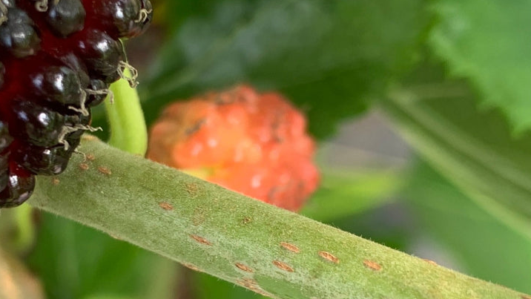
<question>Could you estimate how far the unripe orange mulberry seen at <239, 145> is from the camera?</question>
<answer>The camera is 4.6 in from the unripe orange mulberry seen at <239, 145>.</answer>
